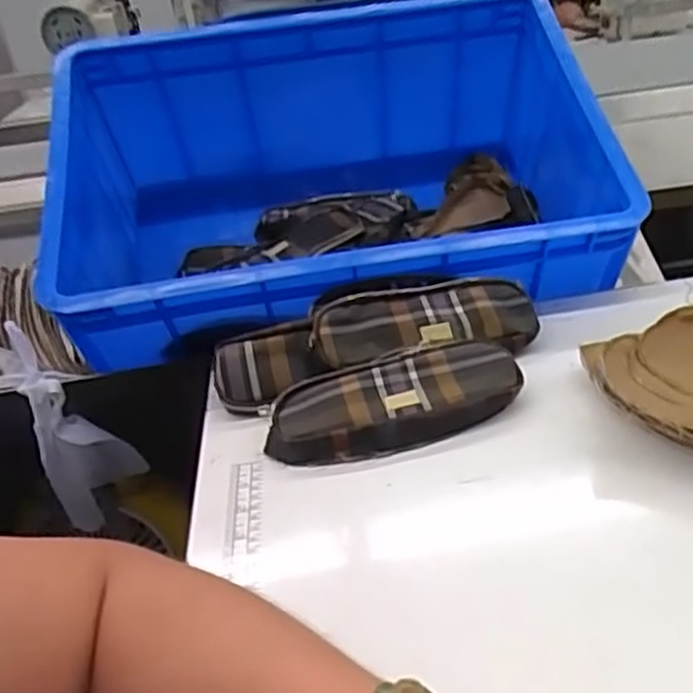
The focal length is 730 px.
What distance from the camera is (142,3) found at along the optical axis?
1861 mm

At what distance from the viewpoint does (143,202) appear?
0.913 metres

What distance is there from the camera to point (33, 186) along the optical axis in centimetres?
94.6

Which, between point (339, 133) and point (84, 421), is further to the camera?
point (339, 133)

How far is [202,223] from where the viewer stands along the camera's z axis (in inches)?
35.81

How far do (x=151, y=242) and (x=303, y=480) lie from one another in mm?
490

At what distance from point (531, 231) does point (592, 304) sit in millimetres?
105

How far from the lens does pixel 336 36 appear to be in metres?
0.801

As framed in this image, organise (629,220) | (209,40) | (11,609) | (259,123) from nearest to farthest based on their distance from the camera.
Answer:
(11,609) < (629,220) < (209,40) < (259,123)

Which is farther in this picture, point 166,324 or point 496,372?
point 166,324

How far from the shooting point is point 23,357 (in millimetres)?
682

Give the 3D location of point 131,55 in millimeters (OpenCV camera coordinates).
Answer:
(-219, -295, 791)

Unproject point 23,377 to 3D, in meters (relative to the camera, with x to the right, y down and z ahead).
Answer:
(-0.284, 0.029, 0.664)

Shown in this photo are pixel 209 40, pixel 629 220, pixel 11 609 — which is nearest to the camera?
pixel 11 609

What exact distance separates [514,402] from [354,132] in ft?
1.620

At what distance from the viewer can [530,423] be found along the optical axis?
517mm

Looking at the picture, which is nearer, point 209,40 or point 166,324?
point 166,324

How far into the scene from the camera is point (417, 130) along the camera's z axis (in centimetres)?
92.6

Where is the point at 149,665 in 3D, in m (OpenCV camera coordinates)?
(-0.080, 0.130, 0.295)

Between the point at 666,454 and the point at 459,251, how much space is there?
0.246 metres

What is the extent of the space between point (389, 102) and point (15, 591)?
72.5 centimetres

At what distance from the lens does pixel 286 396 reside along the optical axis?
1.774 feet

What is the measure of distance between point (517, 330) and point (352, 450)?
0.186 m
